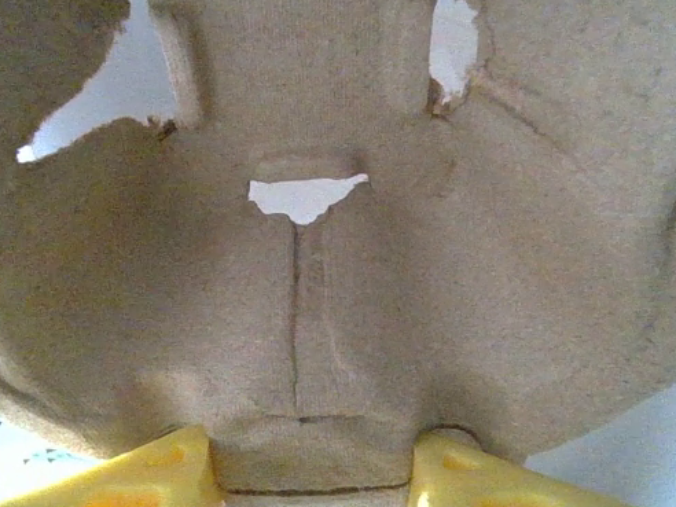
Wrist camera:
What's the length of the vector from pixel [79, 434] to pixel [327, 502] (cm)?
4 centimeters
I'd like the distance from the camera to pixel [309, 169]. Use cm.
10 centimeters
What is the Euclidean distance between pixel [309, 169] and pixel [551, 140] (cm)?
4 centimeters
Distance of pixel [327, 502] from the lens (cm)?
8 centimeters
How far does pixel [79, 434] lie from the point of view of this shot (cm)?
8 centimeters
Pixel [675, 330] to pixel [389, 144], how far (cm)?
5 centimeters
